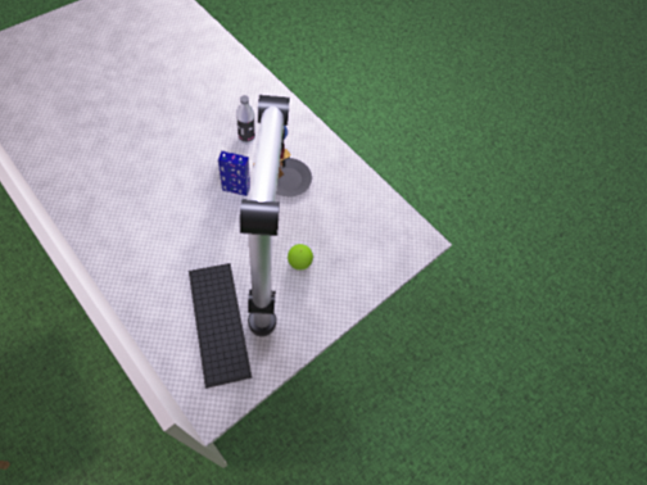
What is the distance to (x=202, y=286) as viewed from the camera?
1.41 m

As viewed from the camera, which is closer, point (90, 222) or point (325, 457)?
point (90, 222)

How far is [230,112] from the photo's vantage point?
176.1 centimetres

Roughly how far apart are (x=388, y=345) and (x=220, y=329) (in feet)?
3.31

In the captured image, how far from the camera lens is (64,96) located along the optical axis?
171.4cm

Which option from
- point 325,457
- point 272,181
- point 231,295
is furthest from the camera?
point 325,457

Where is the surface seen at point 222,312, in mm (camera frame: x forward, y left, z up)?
(1380, 295, -205)

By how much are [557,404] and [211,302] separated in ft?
5.30

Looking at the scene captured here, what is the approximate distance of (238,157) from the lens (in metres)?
1.46

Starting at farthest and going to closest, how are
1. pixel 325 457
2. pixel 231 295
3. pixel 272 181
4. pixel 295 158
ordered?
pixel 325 457
pixel 295 158
pixel 231 295
pixel 272 181

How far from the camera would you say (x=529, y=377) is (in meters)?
2.15

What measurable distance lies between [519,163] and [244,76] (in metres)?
1.68

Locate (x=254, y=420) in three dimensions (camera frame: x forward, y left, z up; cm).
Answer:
(194.1, 28.3, -72.9)

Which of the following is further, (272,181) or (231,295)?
(231,295)

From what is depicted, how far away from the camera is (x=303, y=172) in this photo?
1.65m

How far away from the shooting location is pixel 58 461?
1.79 meters

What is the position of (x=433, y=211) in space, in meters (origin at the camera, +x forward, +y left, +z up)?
(2.521, -0.573, 0.165)

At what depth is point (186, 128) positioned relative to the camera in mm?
1703

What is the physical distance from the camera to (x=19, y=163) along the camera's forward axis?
5.122 ft

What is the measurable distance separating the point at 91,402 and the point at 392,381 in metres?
1.25

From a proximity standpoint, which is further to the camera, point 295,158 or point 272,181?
point 295,158

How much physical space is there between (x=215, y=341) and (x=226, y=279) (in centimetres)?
19.4

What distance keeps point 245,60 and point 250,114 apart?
44.1 centimetres
